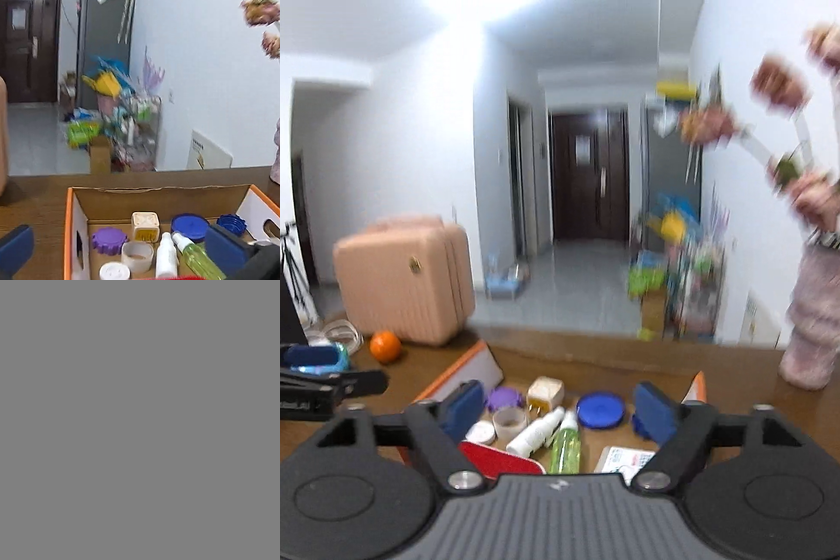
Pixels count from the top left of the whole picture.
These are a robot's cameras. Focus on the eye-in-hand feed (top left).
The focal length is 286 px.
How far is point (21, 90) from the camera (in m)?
4.465
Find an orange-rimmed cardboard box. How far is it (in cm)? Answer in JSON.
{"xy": [73, 208], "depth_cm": 39.7}
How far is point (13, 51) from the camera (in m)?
4.188
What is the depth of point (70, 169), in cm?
244.9
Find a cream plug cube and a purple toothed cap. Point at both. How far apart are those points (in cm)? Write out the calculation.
Cream plug cube: at (145, 225), depth ~ 42.0 cm
Purple toothed cap: at (109, 240), depth ~ 40.4 cm
Offset across the image ~ 5.6 cm
Depth offset = 42.0 - 40.4 = 1.6 cm
Straight-line distance = sqrt(offset across the image**2 + depth offset**2) = sqrt(5.6**2 + 1.6**2) = 5.8 cm
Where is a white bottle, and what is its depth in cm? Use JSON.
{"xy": [167, 256], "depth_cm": 36.6}
